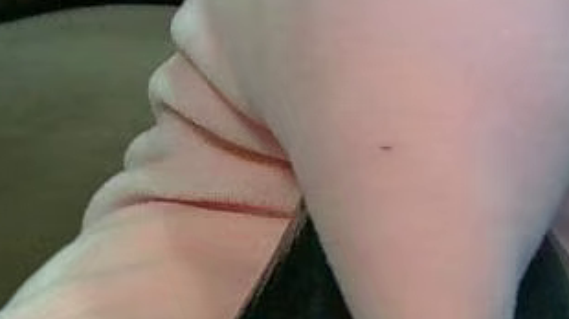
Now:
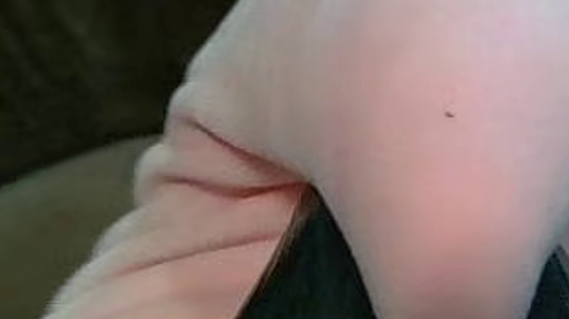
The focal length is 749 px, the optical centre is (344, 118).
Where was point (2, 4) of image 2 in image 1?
out of view
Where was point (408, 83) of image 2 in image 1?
moved
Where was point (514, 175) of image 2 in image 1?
moved
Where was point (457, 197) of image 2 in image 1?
moved
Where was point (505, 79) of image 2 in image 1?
moved
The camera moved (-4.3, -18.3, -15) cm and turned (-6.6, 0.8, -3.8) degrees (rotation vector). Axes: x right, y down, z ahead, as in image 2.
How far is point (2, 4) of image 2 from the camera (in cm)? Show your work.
Match in image 1: out of view, so can't triangulate
Depth by eye ≈ 60.3 cm
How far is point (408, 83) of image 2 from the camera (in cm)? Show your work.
Match in image 1: it moved, so can't triangulate
Depth by eye ≈ 7.0 cm
